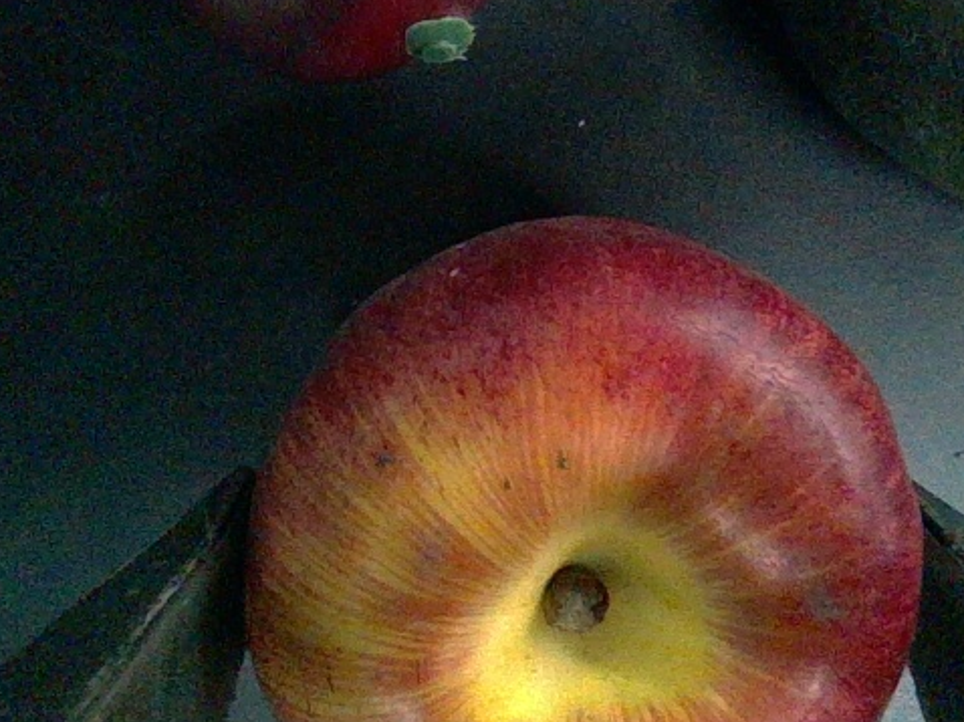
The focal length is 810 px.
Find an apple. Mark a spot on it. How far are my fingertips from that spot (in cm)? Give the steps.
Where the fingertips would meet: pixel (565, 500), depth ≈ 10.0 cm
Apple: pixel (589, 533), depth ≈ 7.6 cm
Forward = object depth − fingertip depth = 7.6 − 10.0 = -2.4 cm
Right of the fingertips ≈ 0.0 cm
Down from the fingertips ≈ -0.2 cm
Total distance = √(forward² + right² + down²) = √((-2.4)² + 0.0² + (-0.2)²) = 2.4 cm
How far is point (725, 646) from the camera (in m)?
0.076
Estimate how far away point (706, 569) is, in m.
0.075
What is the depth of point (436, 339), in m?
0.074
